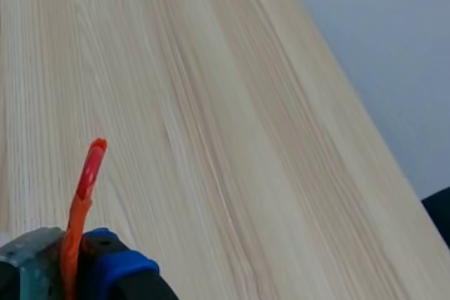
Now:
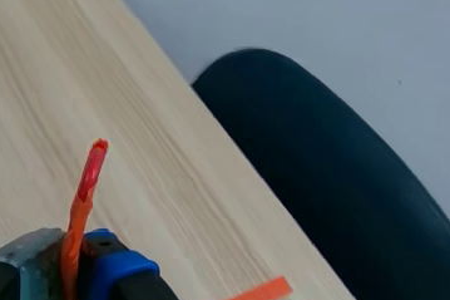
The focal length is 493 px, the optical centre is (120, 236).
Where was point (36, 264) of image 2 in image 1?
on the gripper
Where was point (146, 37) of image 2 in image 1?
[367, 125]
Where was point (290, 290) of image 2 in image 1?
out of view
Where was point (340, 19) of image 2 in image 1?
out of view
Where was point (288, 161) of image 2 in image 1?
out of view
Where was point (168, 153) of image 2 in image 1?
[386, 286]
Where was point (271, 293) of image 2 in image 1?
out of view
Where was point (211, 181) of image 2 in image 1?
out of view
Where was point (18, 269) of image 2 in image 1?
on the gripper
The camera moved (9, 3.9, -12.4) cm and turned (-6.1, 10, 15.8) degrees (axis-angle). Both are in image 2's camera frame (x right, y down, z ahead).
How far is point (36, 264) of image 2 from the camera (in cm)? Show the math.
Match in image 1: it moves with the camera, so can't triangulate
Depth ≈ 11.0 cm
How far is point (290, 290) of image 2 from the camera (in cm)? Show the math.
Match in image 1: out of view, so can't triangulate
Depth ≈ 49.7 cm
